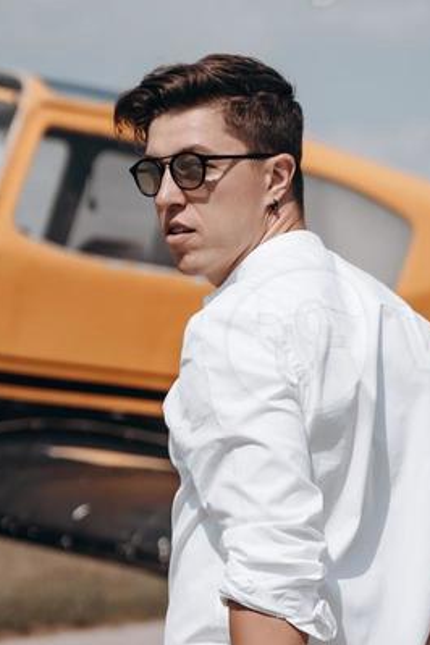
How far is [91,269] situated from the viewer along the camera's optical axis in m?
8.02

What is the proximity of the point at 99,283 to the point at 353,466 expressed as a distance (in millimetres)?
5760

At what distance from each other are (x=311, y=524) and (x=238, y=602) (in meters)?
0.13

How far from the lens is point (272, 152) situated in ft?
7.99

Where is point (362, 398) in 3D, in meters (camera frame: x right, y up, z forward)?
(0.19, -0.10, 2.33)

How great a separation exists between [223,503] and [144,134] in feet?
1.88

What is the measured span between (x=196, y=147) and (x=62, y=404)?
581 centimetres

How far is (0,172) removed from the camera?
26.1 feet

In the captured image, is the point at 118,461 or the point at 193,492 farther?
the point at 118,461

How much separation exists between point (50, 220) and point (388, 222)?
1508 millimetres

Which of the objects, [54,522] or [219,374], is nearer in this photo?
[219,374]

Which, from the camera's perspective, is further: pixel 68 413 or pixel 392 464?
pixel 68 413

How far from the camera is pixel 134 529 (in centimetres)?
743

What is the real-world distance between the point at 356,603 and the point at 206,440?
0.30 m

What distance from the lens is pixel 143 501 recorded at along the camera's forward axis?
7691 mm

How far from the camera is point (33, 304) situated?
795 cm

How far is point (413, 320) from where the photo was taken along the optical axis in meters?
2.51

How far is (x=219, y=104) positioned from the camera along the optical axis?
7.92 ft

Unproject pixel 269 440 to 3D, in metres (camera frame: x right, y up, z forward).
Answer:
(0.06, -0.14, 2.18)

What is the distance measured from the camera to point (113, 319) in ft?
26.5

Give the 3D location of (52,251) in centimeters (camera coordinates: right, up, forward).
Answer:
(-70, 31, 796)
